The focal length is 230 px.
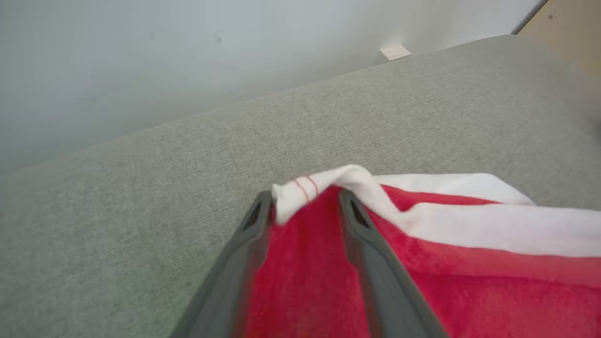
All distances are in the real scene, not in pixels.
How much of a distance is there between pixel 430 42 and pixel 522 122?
2.049 ft

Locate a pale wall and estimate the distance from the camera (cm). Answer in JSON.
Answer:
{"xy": [187, 56], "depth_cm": 34.6}

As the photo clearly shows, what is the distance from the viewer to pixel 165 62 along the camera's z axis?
0.335 m

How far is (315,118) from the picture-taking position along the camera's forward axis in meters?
0.184

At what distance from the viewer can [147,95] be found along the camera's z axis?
362 mm

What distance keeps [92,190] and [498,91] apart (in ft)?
1.222

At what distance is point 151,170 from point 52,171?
6.2cm

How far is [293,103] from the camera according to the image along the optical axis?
0.643 feet

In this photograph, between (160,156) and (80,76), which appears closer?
(160,156)

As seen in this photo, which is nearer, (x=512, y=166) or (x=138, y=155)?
(x=138, y=155)

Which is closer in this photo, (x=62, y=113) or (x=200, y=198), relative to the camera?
(x=200, y=198)

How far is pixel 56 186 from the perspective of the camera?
0.129 m

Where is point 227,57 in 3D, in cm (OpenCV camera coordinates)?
(-12.1, -18.0, 38.4)

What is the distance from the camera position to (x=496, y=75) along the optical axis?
0.271 meters

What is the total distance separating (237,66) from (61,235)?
0.366 metres

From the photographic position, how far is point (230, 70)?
16.05 inches

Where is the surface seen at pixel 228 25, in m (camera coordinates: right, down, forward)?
(-0.104, -0.208, 0.339)

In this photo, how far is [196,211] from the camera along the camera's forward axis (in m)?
0.127
